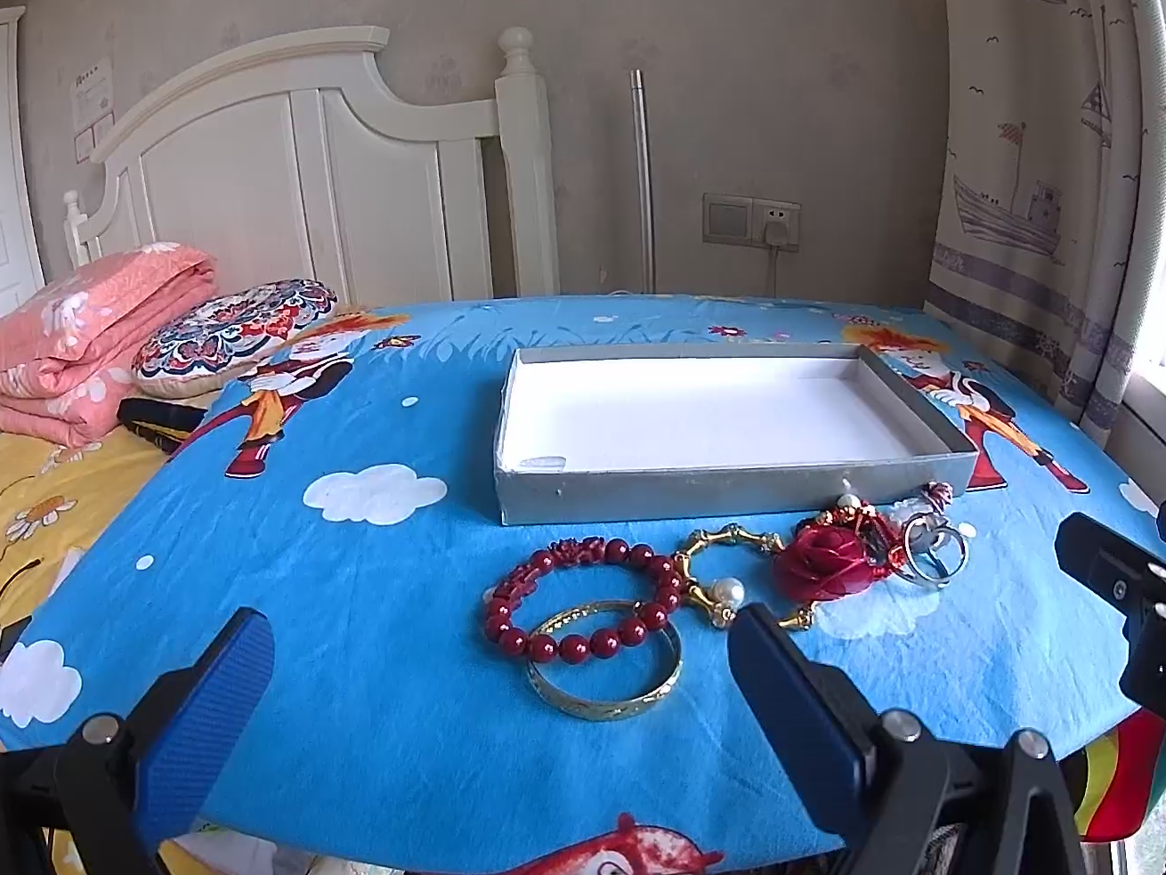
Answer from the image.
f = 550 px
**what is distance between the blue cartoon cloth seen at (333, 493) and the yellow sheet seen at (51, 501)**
Roughly 705 mm.

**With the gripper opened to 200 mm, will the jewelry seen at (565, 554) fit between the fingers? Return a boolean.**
True

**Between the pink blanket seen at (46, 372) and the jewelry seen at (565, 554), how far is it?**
Roughly 1076 mm.

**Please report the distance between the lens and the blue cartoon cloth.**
Roughly 323 mm.

